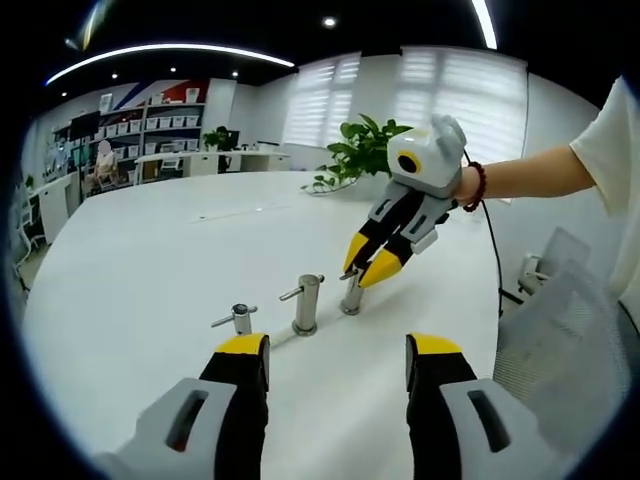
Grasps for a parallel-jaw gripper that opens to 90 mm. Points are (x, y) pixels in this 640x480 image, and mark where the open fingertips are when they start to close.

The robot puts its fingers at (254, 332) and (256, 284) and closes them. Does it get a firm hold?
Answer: No

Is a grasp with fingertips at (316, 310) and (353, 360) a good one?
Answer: No

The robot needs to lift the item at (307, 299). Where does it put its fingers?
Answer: [[288, 287], [316, 328]]

